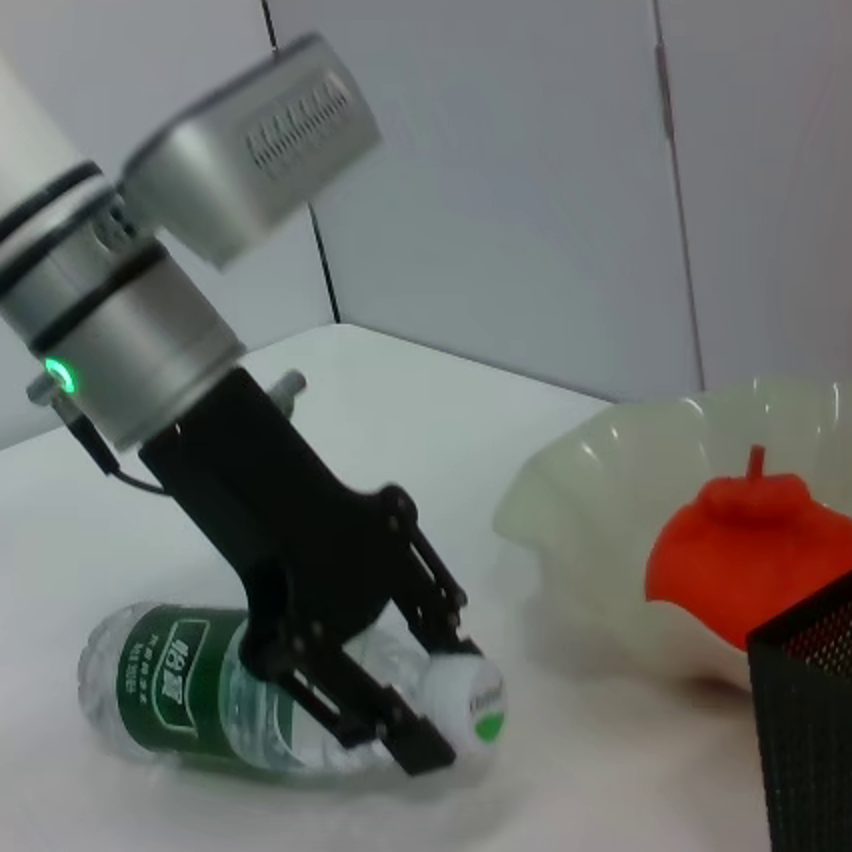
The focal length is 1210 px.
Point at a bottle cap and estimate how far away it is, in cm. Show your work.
Location: (463, 687)
Edges: (462, 655), (462, 757)
Span in the image = 757 − 655 = 102 px
True span ≈ 3.3 cm
Depth = focal length × true span / span in the image = 1210 × 3.3 / 102 = 39.1 cm
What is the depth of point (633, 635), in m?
0.458
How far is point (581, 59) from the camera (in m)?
0.660
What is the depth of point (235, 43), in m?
0.944
